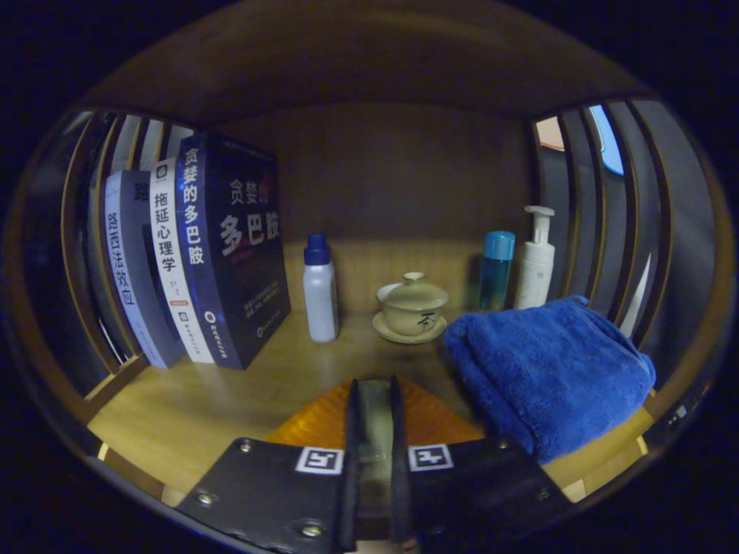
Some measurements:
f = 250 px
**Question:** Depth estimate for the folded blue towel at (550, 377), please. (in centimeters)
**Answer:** The depth is 12.5 cm.

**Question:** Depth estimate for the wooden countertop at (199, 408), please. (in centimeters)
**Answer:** The depth is 15.8 cm.

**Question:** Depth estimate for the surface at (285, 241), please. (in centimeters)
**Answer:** The depth is 34.6 cm.

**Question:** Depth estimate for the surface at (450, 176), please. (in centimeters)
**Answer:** The depth is 31.7 cm.

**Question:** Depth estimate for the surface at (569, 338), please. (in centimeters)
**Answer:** The depth is 16.6 cm.

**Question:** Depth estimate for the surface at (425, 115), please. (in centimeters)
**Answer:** The depth is 28.5 cm.

